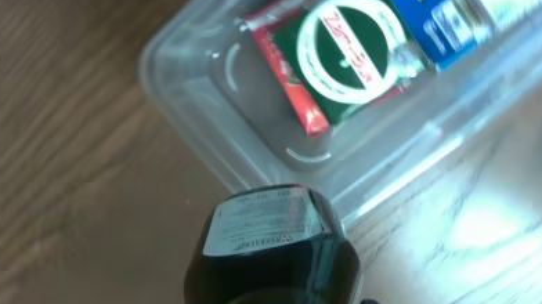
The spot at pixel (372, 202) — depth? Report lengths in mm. approx. 321 mm
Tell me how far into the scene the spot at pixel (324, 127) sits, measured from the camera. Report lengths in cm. approx. 27.2 cm
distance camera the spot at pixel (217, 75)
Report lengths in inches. approx. 12.3 in
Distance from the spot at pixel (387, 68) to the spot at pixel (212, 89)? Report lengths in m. approx. 0.128 m
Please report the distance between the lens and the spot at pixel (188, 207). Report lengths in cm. approx. 33.2 cm
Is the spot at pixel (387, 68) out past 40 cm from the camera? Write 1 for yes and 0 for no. 0
